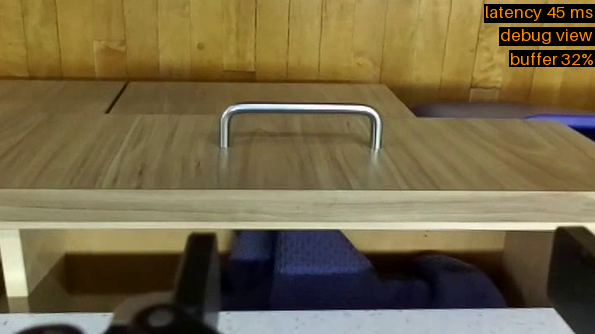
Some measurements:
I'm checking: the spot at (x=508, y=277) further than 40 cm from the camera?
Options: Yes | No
Yes
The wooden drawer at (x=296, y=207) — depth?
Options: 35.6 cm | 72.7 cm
35.6 cm
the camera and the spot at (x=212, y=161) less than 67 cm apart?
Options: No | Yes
Yes
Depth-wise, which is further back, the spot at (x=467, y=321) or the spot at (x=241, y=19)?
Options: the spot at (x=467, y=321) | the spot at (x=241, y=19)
the spot at (x=241, y=19)
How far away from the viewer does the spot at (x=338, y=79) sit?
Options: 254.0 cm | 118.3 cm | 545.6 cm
118.3 cm
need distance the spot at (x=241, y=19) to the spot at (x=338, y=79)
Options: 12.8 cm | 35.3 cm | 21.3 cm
21.3 cm
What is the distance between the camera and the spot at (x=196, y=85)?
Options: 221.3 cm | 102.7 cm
102.7 cm
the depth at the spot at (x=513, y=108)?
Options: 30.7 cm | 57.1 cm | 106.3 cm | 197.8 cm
106.3 cm
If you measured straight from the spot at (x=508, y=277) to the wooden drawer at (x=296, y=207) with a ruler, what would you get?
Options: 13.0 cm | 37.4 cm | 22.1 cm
22.1 cm
